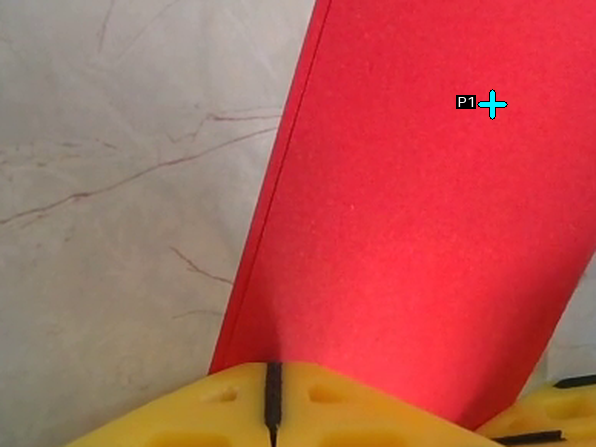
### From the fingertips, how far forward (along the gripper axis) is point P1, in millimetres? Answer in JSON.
{"estimate_mm": 26}

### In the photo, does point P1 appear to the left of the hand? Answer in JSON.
{"estimate": false}

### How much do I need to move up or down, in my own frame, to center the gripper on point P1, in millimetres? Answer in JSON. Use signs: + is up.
{"up_mm": 38}

